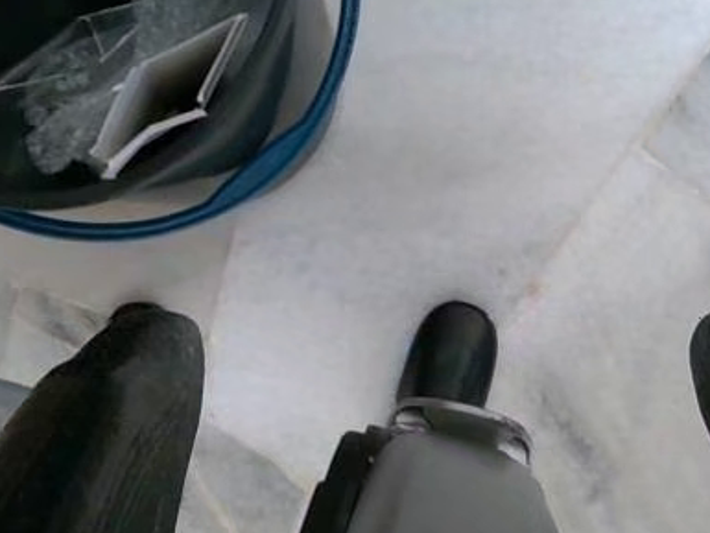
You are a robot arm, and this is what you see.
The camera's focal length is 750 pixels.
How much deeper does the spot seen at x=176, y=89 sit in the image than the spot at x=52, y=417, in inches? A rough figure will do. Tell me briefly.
It's 14 inches deeper.
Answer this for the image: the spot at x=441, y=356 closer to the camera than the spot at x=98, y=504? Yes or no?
no
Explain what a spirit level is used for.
A spirit level is used to check whether a surface is perfectly horizontal or vertical.
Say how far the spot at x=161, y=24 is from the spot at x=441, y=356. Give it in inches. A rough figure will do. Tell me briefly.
About 13 inches.
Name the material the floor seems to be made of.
Pale marble or stone tiles
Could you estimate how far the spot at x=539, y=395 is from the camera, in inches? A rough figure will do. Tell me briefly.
Somewhere near 25 inches.
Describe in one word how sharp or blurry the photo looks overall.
Soft
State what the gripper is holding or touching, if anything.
The gripper does not appear to be holding anything.
